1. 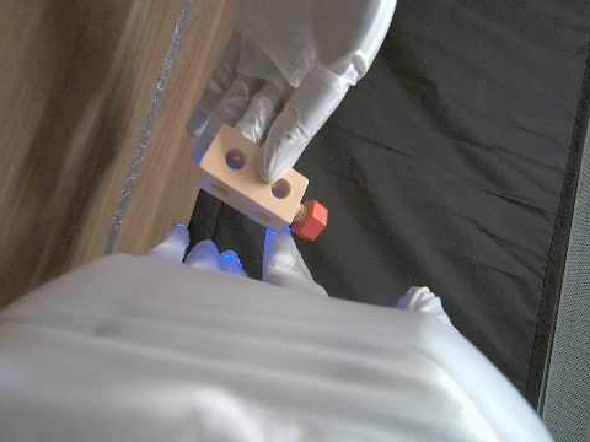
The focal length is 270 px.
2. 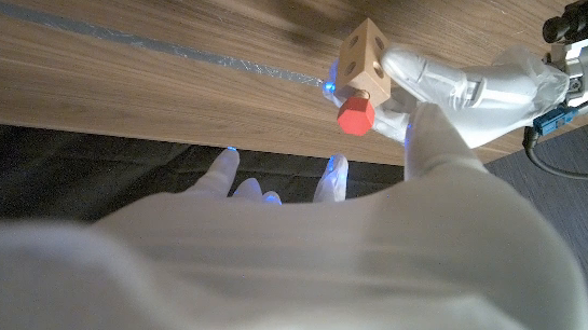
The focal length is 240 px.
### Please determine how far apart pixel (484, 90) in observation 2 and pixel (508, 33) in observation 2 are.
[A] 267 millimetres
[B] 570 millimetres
[A] 267 millimetres

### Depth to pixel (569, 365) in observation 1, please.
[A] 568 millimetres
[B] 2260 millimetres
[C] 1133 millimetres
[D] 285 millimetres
[C] 1133 millimetres

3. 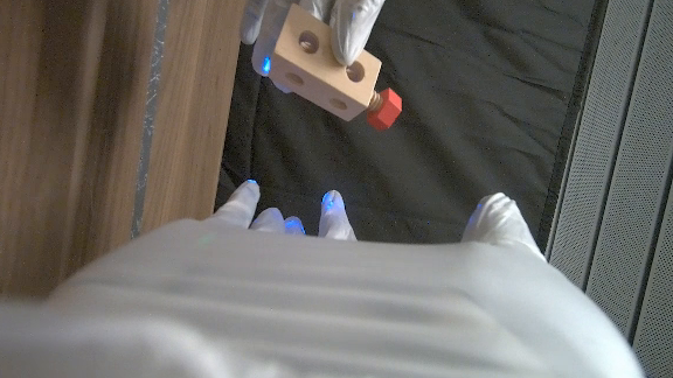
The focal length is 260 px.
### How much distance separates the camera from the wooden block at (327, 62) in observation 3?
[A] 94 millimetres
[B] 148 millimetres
[B] 148 millimetres

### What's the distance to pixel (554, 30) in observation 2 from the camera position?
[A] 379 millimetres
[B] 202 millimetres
[B] 202 millimetres

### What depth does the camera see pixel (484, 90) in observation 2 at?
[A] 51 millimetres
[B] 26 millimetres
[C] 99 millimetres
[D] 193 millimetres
[D] 193 millimetres

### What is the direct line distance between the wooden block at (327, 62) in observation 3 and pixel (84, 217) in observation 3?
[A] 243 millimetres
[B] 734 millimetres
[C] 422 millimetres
[A] 243 millimetres

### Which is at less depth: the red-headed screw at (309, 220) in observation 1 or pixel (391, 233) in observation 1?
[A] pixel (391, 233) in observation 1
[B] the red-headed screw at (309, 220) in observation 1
[B] the red-headed screw at (309, 220) in observation 1

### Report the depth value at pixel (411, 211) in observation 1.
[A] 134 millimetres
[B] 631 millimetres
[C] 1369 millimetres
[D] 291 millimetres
[B] 631 millimetres

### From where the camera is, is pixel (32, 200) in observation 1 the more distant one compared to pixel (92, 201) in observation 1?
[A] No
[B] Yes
[A] No

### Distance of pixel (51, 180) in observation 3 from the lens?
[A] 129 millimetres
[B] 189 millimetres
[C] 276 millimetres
[B] 189 millimetres

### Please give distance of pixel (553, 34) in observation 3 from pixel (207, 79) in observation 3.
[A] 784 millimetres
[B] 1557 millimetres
[A] 784 millimetres

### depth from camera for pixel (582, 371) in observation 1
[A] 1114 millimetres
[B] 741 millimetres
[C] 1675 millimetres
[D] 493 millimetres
[A] 1114 millimetres

